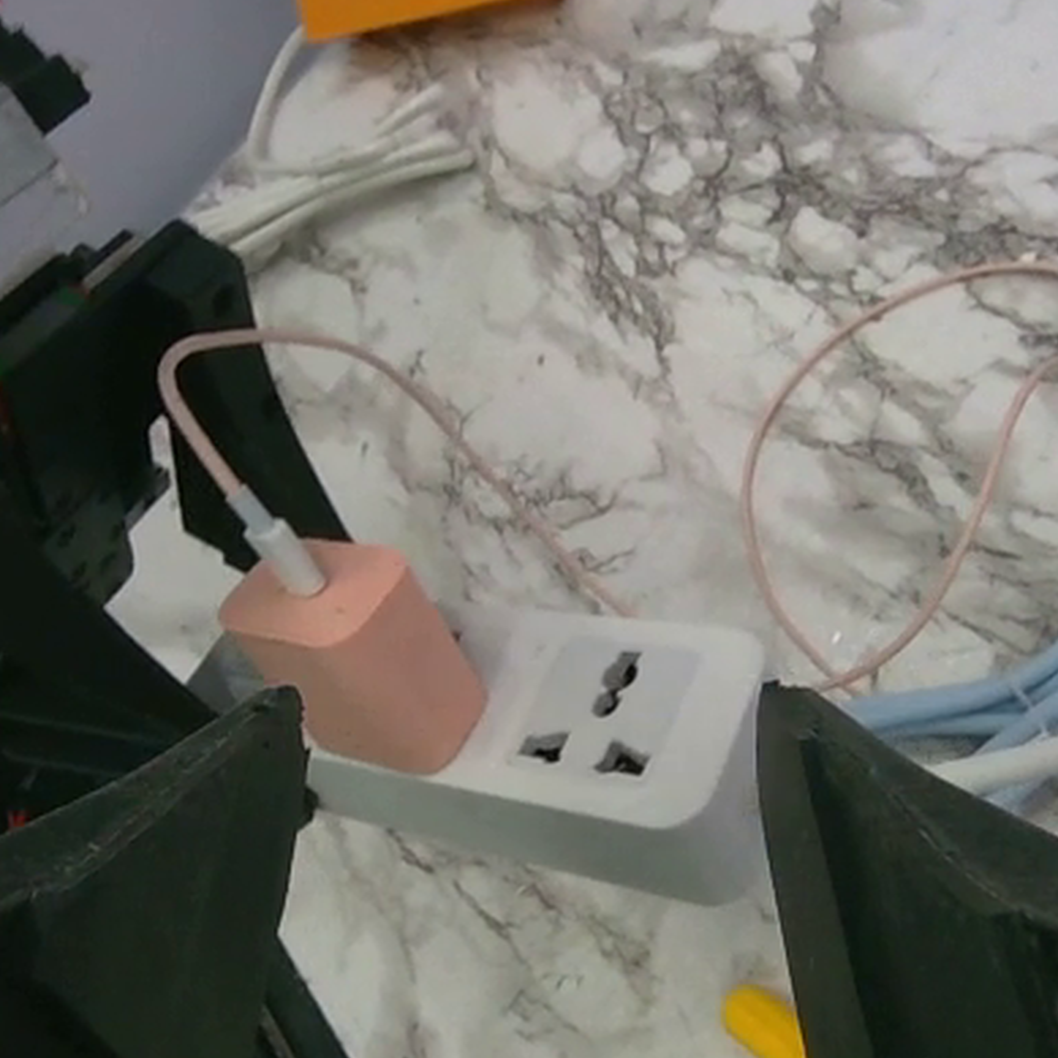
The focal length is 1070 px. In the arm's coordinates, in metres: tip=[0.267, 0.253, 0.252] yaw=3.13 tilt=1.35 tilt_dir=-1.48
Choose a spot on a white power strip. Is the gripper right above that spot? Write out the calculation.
White power strip: pixel (607, 762)
Where the gripper would land: (688, 808)
Error right in the image ≈ -0.018 m
Error up in the image ≈ 0.012 m
Image right, in the arm's axes = (cos(yaw), sin(yaw)) = (cos(3.13), sin(3.13)) = (-1.000, 0.012)
Image up, in the arm's axes = (-sin(yaw), cos(yaw)) = (-0.012, -1.000)
Move = error right × image right + error up × image up = -0.018 × (-1.000, 0.012) + 0.012 × (-0.012, -1.000) = (0.018, -0.012) m
Target = tip + move = (0.267, 0.253) + (0.018, -0.012) = (0.285, 0.241) m
Distance to move = √(0.018² + (-0.012)²) = 0.022 m
Lined up (within 0.02 m)? 0.022 ≥ 0.02, so no
